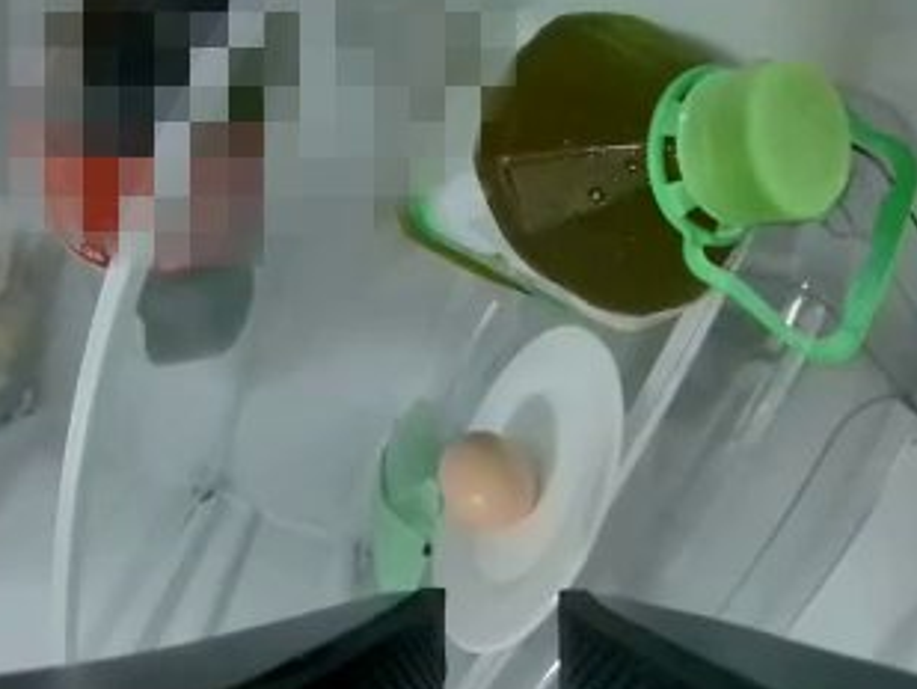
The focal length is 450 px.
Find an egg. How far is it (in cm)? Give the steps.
Pixel: (488, 479)
Opposite edges: (440, 484), (541, 484)
Size in the image = 541 − 440 = 101 px
Actual size ≈ 4.3 cm
Distance = focal length × actual size / size in the image = 450 × 4.3 / 101 = 19.2 cm
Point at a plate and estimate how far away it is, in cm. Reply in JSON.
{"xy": [571, 417], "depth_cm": 18.4}
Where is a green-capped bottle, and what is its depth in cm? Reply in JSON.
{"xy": [660, 170], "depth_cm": 8.7}
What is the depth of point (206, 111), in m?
0.104
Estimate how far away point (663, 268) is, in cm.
11.9
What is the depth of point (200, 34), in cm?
10.2
